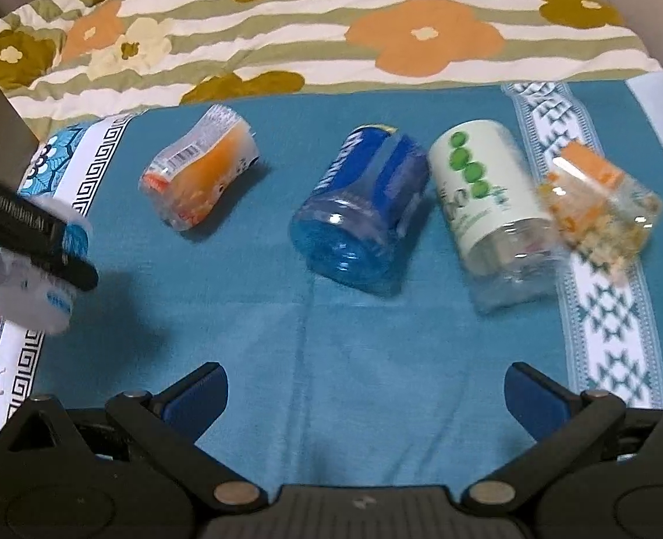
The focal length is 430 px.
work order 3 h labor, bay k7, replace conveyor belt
Operator: Could you estimate how far the spot at (198, 176) is from the camera? I need it in cm. Digits only.
Robot: 29.5
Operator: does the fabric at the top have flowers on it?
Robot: yes, it does
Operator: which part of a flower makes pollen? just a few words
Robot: the anther, on the stamen
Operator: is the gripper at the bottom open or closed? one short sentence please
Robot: the gripper is open, with its two fingers spread wide apart.
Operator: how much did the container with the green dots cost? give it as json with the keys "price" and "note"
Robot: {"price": null, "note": "can't tell the price from the photo"}
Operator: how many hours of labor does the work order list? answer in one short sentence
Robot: the work order lists 3 hours of labor.
